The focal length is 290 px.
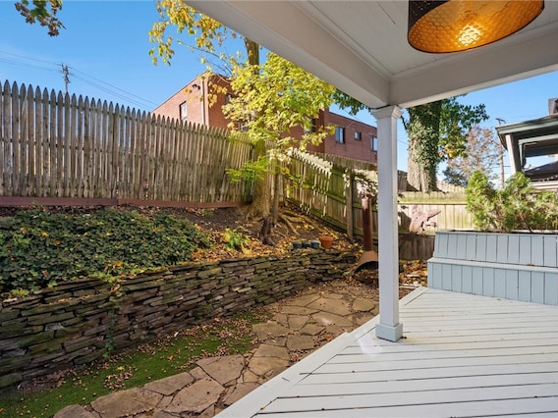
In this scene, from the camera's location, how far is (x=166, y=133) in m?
4.45

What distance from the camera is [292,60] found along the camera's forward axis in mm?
1587

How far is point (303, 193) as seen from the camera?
6.61 meters

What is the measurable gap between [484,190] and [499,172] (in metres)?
19.1

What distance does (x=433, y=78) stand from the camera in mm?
2104

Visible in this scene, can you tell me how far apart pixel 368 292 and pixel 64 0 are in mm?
5014

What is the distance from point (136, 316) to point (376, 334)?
216cm

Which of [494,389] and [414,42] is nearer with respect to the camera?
[414,42]

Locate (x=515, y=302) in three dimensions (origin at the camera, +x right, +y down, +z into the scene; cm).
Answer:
(251, 100, 299)

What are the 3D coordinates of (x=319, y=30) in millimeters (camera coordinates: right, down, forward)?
(229, -993, 1609)

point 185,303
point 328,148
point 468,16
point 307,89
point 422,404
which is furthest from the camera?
point 328,148

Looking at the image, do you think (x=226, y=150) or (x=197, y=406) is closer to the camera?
(x=197, y=406)

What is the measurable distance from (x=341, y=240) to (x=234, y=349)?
3505 mm

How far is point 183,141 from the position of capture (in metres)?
4.63

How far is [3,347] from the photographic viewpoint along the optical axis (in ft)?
6.89

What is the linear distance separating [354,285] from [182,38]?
207 inches

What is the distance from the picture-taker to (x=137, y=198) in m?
4.17

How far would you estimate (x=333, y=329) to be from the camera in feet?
10.1

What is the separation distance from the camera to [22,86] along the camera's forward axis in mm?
3351

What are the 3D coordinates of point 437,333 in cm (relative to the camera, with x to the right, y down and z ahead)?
(130, 102, 233)

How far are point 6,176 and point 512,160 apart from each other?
8380 mm

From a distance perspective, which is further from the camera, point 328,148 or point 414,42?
point 328,148

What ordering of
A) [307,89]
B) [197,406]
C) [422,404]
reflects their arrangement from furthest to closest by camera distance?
[307,89] → [197,406] → [422,404]
